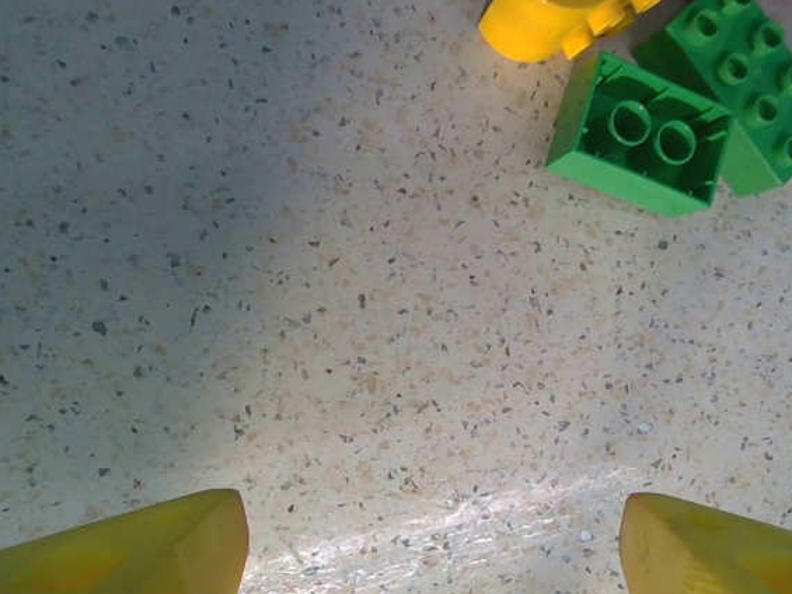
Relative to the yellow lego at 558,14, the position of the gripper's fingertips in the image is lower.
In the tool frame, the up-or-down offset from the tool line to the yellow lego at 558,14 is 3.2 inches up.
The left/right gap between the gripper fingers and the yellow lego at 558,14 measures 1.3 inches right.
